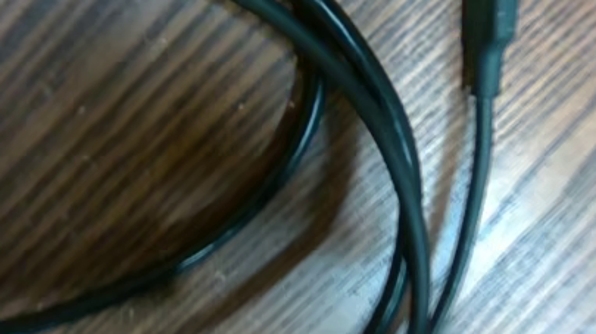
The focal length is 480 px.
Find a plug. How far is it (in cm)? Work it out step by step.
Location: (492, 36)
Edges: (462, 33), (514, 33)
Size in the image = 514 - 462 = 52 px
Physical size: about 1.1 cm
Distance = focal length * physical size / size in the image = 480 * 1.1 / 52 = 10.2 cm
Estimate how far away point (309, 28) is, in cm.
9.3
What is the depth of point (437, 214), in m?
0.119
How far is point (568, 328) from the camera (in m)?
0.147
